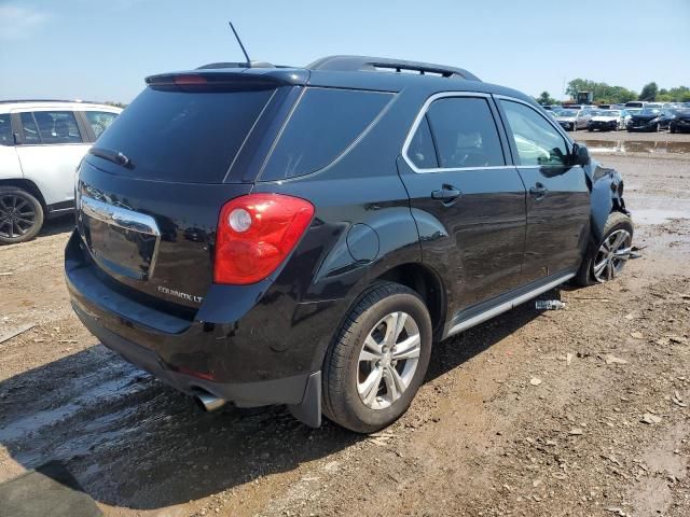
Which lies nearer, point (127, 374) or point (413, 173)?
point (413, 173)

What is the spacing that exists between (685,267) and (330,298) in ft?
16.2

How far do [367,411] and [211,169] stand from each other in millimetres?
1443

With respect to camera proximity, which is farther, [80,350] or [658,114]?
[658,114]

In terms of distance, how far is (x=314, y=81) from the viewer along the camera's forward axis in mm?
2541

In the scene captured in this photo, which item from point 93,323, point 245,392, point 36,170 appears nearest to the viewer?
point 245,392

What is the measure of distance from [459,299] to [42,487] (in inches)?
93.5

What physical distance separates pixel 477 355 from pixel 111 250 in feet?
8.26

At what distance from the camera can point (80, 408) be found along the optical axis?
3170 mm

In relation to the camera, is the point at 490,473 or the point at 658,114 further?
the point at 658,114

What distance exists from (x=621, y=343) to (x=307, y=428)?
249 cm

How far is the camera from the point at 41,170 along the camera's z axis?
7.20 m

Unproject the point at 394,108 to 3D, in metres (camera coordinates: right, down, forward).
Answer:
(0.26, -0.81, 2.84)

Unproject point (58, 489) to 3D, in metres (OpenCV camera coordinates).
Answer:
(-1.34, 1.08, 2.47)

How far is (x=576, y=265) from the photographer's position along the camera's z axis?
179 inches

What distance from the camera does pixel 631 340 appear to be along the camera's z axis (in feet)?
13.0

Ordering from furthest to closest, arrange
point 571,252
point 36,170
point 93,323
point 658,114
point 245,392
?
point 658,114
point 36,170
point 571,252
point 93,323
point 245,392

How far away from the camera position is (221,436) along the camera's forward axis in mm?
2865

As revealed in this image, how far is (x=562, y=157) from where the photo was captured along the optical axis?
4.20 metres

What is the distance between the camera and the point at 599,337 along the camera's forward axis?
159 inches

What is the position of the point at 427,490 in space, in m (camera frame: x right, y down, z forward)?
(0.39, 1.09, 2.48)

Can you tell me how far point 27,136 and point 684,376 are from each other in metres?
7.91

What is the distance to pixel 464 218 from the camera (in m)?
3.08
